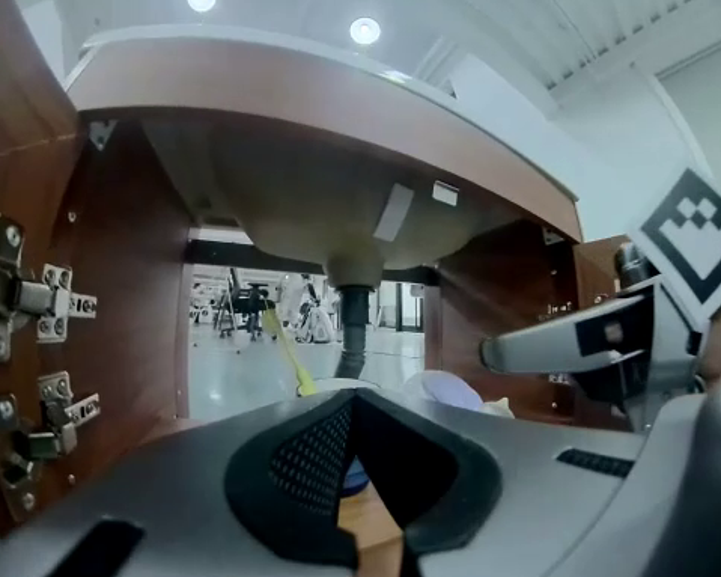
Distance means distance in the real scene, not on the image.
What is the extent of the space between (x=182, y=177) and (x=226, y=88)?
0.734ft

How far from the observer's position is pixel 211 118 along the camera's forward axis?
0.289 ft

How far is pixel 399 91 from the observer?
135 millimetres

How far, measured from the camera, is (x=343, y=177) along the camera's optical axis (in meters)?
0.192

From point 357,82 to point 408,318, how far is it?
453.9cm

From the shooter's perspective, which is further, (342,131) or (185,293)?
(185,293)

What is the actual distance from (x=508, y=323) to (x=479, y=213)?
221mm

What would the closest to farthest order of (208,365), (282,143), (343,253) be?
(282,143) < (343,253) < (208,365)

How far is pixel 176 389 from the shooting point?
0.992 ft

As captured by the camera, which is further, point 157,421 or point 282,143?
point 157,421

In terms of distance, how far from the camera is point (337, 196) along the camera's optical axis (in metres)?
0.205

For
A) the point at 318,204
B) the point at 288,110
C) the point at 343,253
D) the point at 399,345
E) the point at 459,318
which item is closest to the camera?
the point at 288,110

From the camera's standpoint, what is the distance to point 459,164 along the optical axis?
0.149m

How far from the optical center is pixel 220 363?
1.101 m

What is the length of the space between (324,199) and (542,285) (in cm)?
35.5

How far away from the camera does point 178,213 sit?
27.9cm

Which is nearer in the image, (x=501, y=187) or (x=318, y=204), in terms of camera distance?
(x=501, y=187)

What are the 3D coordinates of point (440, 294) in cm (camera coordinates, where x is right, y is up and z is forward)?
(19.5, -1.5, 54.2)

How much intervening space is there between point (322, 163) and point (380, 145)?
0.077 metres

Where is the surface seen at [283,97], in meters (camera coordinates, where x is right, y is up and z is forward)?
(-0.042, 0.107, 0.099)

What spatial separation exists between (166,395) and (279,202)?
329mm

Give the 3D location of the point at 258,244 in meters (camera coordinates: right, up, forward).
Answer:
(-0.138, 0.059, 0.286)

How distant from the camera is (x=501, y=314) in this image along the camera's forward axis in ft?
1.260
